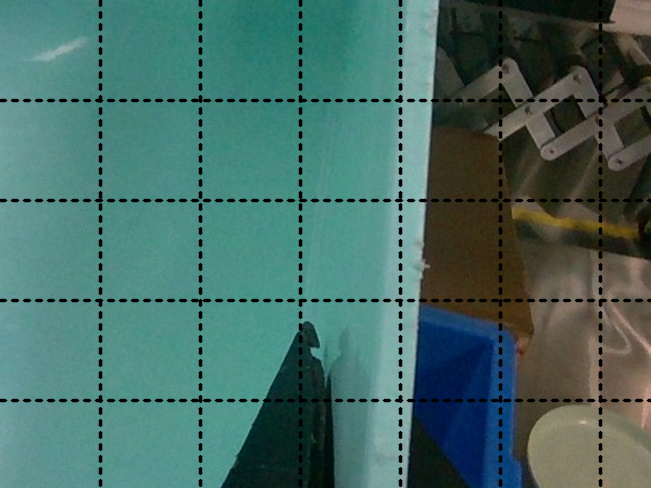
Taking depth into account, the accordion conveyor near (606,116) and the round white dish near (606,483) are 24.3 inches apart.
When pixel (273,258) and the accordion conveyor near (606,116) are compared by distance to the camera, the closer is pixel (273,258).
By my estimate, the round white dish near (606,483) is 34.2 inches from the camera.
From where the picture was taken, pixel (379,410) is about 2.7 inches away.
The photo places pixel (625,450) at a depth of 35.9 inches.
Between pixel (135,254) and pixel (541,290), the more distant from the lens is pixel (541,290).
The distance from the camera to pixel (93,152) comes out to 6.6 inches.
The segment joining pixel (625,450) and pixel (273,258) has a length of 35.2 inches.
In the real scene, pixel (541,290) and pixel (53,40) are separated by 42.7 inches, point to point.
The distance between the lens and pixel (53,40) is 6.7 inches.
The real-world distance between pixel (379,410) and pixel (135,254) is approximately 4.4 inches.
